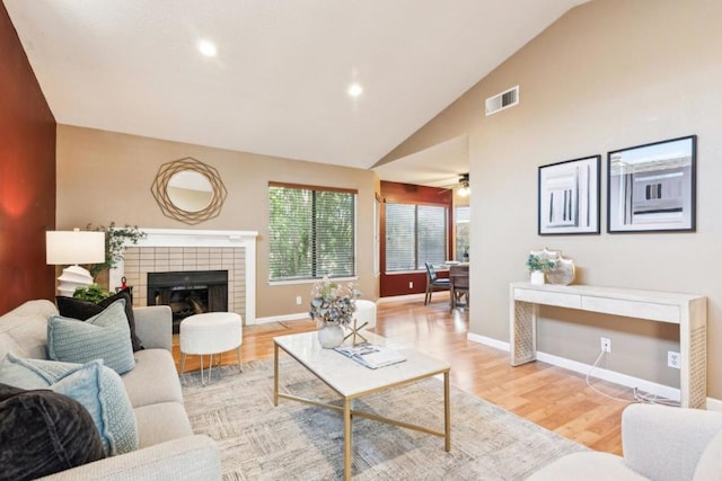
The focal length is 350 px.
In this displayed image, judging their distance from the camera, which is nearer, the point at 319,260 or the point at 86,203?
the point at 86,203

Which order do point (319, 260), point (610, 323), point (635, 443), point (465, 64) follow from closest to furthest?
point (635, 443), point (610, 323), point (465, 64), point (319, 260)

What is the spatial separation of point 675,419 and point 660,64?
272cm

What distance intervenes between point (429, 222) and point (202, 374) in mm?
5761

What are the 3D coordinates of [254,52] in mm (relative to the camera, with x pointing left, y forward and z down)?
(975, 3166, -1723)

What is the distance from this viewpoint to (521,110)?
355cm

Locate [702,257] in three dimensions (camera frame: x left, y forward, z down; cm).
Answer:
(-237, 241, 12)

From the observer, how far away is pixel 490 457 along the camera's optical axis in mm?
1860

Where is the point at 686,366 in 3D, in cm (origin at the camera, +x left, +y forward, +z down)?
(-206, 219, 80)

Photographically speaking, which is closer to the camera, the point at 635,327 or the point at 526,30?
the point at 635,327

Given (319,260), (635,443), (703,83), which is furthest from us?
(319,260)

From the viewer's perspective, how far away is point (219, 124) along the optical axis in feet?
13.8

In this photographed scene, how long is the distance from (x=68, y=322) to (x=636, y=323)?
382 centimetres

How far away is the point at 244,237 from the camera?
15.8 ft

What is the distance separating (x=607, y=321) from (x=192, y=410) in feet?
11.0

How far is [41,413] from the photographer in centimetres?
80

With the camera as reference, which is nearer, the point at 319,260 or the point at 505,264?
the point at 505,264

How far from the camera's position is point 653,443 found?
1.12m

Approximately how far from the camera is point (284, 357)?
3449mm

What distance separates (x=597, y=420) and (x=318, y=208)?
432 centimetres

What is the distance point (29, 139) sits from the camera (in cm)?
288

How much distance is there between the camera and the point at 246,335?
14.4 ft

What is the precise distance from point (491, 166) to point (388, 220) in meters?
3.34
